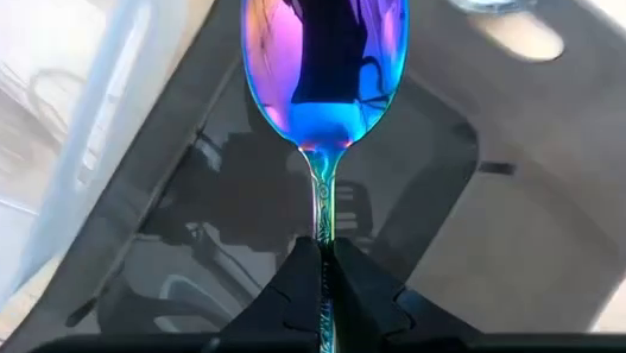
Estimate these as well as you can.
depth to the spot at pixel (x=345, y=45): 10.3cm.
depth at the spot at pixel (x=448, y=67): 18.9cm.
camera depth of the spot at pixel (x=213, y=316): 17.5cm.
depth at the spot at pixel (x=117, y=29): 16.1cm.
sensor-to-spot at pixel (x=427, y=254) distance: 19.2cm.
the spot at pixel (x=345, y=45) to the spot at pixel (x=117, y=29) dist: 11.2cm.
the spot at pixel (x=586, y=67) z-depth: 20.1cm.
d(the spot at pixel (x=448, y=67), the spot at pixel (x=586, y=67)): 7.4cm.
